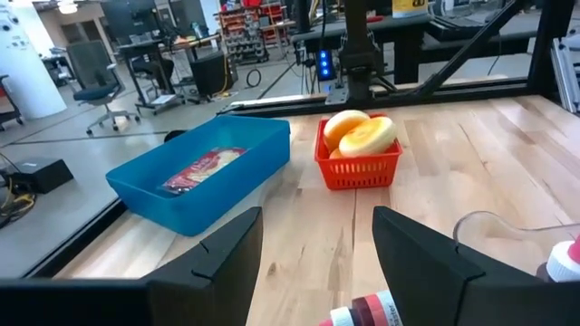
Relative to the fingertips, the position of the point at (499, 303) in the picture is lower.
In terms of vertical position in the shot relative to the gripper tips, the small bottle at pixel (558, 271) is further down.
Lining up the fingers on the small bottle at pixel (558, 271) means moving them 0.129 m right and 0.049 m down.
